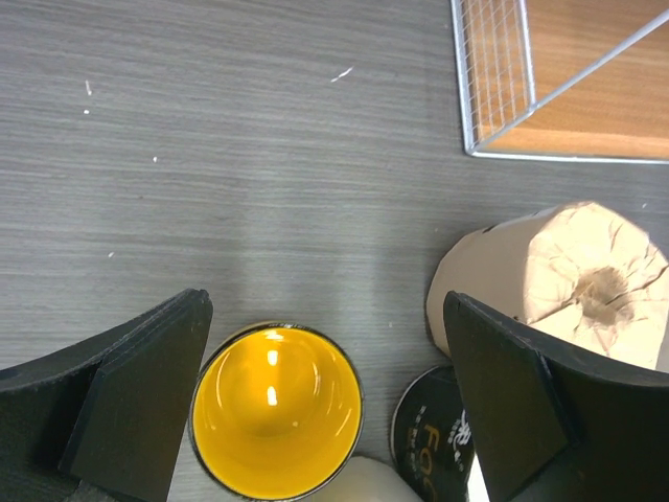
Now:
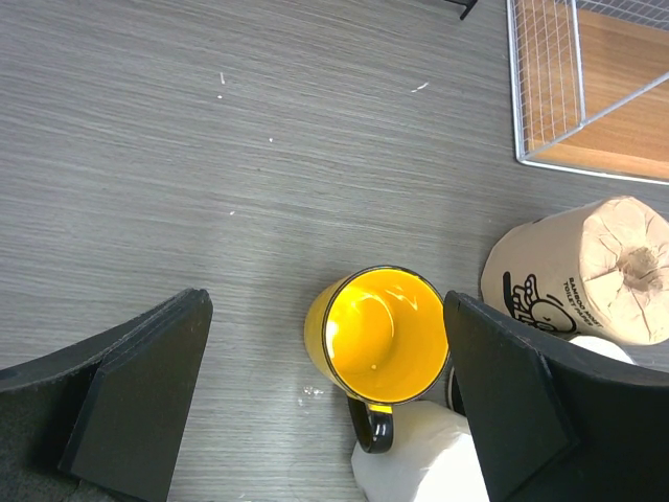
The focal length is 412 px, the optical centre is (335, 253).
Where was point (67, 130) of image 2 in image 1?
out of view
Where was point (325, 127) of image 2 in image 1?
[223, 136]
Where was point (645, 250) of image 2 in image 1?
[611, 270]
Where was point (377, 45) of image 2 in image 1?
[286, 27]
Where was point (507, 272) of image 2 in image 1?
hidden
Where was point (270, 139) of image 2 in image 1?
[153, 158]
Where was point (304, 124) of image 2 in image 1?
[196, 136]
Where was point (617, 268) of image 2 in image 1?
[574, 299]
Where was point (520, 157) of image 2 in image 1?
[469, 148]
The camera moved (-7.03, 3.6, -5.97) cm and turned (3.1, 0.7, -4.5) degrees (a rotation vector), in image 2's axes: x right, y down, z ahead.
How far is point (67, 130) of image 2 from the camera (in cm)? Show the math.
Match in image 1: out of view, so can't triangulate
Depth by eye ≈ 30.6 cm
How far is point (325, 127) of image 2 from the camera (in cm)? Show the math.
Match in image 1: (223, 136)
Lens distortion: small
Without the rotation = (223, 136) rotated by (-3.1, -0.7, 4.5) degrees = (228, 151)
Disparity in x = 228 - 325 = -97 px
Pixels from centre = 228 - 335 = -107 px
Depth = (focal length × move right - pixels from centre × move ahead) / disparity = (412 × (-7.03) - (-107) × (-5.97)) / (-97) = (-2896.36 - 638.79) / (-97) = -3535.15 / (-97) = 36.4 cm
